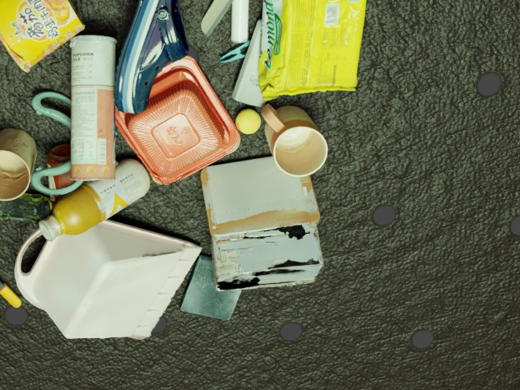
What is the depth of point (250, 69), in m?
1.169
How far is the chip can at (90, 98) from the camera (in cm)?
113.4
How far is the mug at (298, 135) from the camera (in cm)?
118.8
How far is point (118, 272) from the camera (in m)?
1.213
